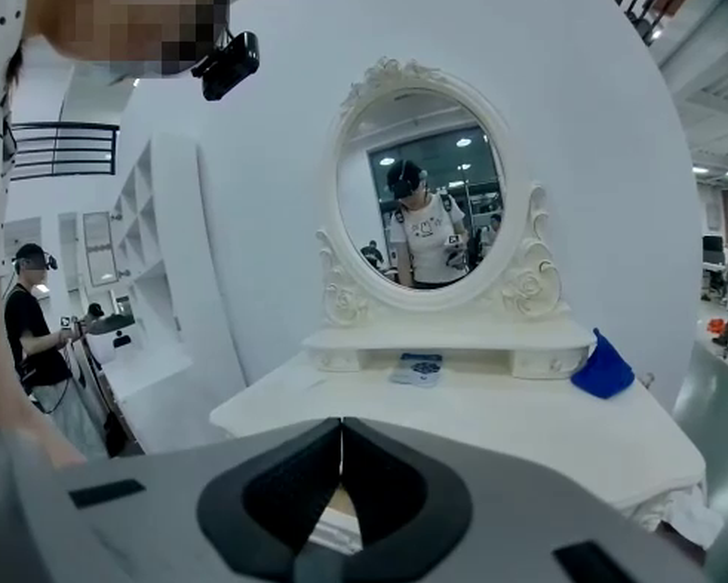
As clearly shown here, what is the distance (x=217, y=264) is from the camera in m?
0.974

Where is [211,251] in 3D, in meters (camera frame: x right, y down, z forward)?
(-0.757, -0.211, 0.969)

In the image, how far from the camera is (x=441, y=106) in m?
0.492

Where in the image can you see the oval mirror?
[424, 202]

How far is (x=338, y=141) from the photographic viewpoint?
1.943 feet

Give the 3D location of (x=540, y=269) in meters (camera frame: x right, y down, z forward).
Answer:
(0.420, -0.057, 0.469)

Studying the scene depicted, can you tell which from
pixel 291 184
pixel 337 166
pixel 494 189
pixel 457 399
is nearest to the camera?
pixel 457 399

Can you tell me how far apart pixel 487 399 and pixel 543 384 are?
0.137 m

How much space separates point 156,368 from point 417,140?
1413 mm

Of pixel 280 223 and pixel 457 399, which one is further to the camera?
pixel 280 223

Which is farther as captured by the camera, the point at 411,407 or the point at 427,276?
the point at 427,276

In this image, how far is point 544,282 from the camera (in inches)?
18.45

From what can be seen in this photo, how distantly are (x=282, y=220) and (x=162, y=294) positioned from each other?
47.55 inches

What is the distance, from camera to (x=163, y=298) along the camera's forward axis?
3.960 feet

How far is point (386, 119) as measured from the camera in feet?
1.810

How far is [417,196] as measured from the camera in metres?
0.580

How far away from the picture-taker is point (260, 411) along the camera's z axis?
455 millimetres

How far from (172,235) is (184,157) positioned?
419mm
